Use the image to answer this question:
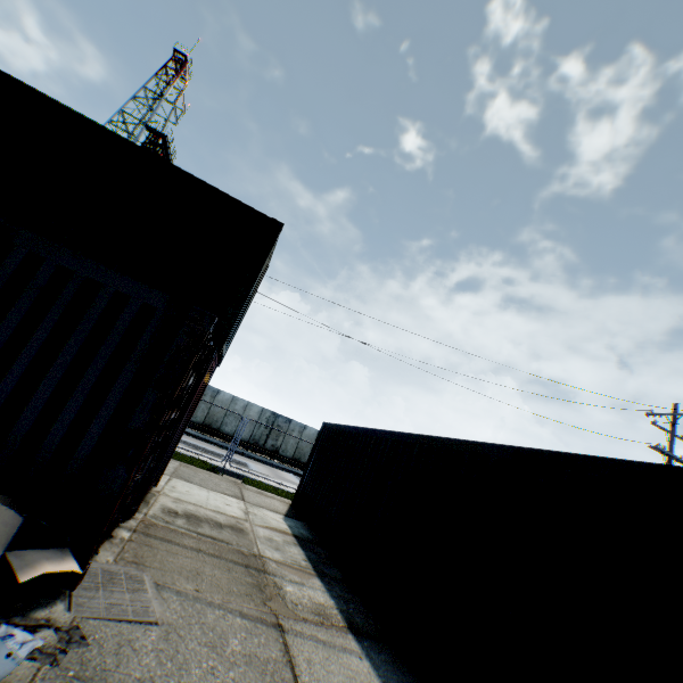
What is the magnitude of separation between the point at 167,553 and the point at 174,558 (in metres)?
0.14

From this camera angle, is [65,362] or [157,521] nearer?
[65,362]

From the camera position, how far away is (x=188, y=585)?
438cm

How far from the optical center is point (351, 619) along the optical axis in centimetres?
519

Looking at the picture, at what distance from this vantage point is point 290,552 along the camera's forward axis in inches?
283

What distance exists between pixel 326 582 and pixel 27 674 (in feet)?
15.6

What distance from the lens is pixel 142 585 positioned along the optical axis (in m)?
4.01

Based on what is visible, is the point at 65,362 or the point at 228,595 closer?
the point at 65,362

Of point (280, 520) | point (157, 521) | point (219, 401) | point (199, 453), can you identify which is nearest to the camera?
point (157, 521)

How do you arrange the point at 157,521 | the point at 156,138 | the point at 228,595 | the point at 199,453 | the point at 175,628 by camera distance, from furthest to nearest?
the point at 156,138 > the point at 199,453 > the point at 157,521 > the point at 228,595 > the point at 175,628

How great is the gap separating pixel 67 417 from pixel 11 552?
1.33 m

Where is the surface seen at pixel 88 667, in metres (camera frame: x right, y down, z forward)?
(-1.87, 2.41, 2.66)

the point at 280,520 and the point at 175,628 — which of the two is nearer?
the point at 175,628

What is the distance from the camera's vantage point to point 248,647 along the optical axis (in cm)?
363

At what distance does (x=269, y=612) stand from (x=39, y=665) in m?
2.56

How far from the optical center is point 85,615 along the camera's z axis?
3.20 metres

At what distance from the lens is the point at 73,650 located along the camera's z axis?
109 inches

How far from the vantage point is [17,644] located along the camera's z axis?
263cm

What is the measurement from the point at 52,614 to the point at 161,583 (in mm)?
1290

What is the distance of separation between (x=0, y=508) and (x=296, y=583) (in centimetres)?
434

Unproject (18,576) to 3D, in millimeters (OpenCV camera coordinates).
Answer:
(-2329, 1707, 2625)

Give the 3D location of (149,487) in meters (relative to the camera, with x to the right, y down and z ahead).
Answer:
(-3.45, 2.66, 6.55)

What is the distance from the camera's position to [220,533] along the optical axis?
6.71m
